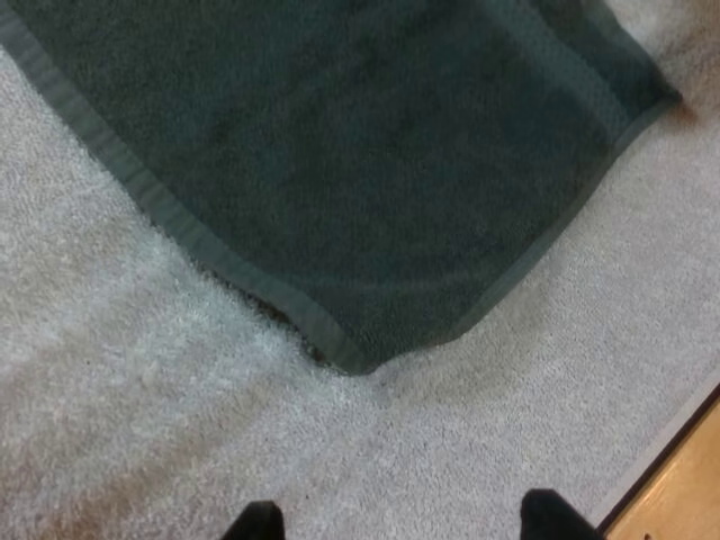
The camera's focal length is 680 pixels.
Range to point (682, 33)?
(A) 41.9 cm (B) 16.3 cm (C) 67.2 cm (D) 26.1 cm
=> A
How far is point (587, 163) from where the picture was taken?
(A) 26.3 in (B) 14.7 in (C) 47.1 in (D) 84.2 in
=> B
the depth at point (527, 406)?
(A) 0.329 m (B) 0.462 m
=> A
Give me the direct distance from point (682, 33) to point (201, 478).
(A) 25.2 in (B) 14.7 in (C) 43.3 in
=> B
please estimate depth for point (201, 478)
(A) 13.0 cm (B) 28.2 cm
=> B
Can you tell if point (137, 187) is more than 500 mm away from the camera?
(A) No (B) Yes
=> A
